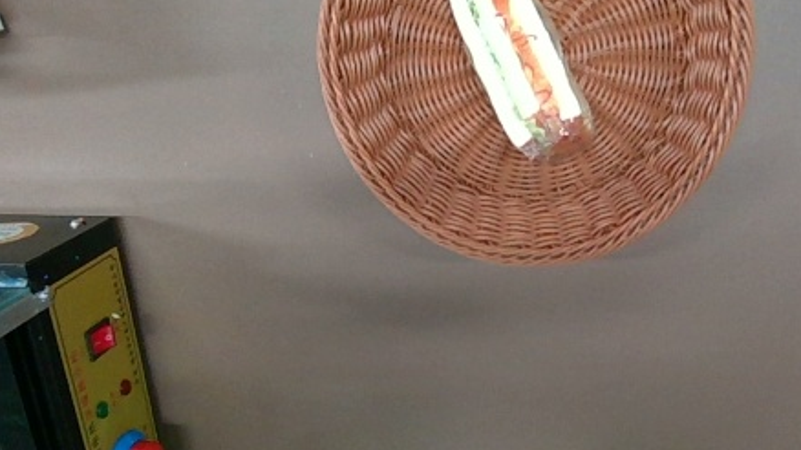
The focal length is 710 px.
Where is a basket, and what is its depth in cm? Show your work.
Location: (661, 147)
Opposite edges: (317, 50), (752, 50)
Size in the image = 752 - 317 = 435 px
True size: about 29.2 cm
Depth = focal length * true size / size in the image = 710 * 29.2 / 435 = 47.7 cm
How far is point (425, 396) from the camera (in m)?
0.645
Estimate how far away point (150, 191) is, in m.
0.583
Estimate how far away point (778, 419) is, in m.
0.637
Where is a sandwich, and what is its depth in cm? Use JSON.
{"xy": [518, 52], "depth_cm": 43.4}
